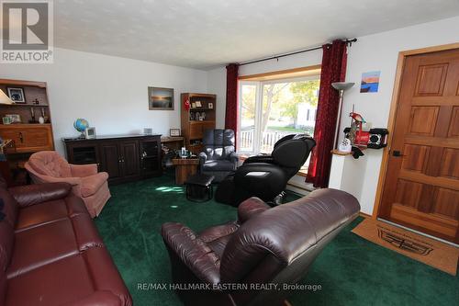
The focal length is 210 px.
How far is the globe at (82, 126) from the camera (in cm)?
361.9
